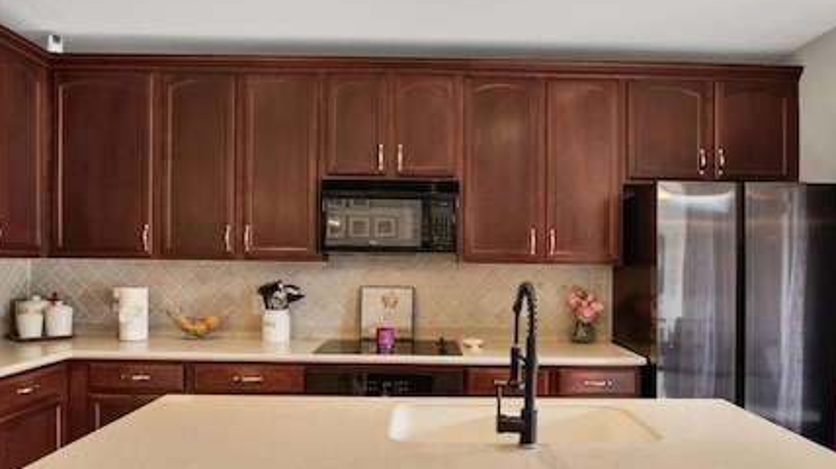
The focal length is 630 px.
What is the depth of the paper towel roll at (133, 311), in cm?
342.3
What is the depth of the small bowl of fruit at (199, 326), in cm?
354.7
